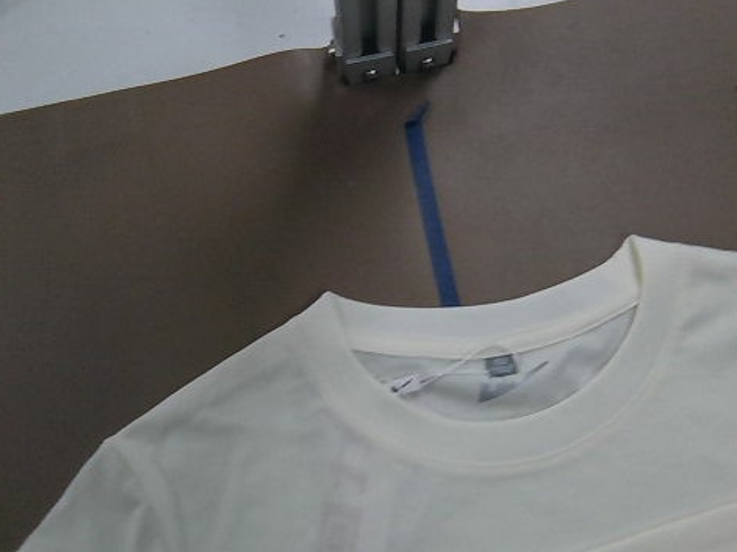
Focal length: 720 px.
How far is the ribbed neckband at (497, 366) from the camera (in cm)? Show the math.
True span ≈ 17.9 cm
Opposite edges: (326, 399), (667, 335)
Span in pixels = √((667 - 326)² + (399 - 335)²) = 347 px
Depth = focal length × true span / span in pixels = 720 × 17.9 / 347 = 37.1 cm
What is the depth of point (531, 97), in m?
0.414
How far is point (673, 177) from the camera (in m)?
0.397
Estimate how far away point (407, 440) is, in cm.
36.3
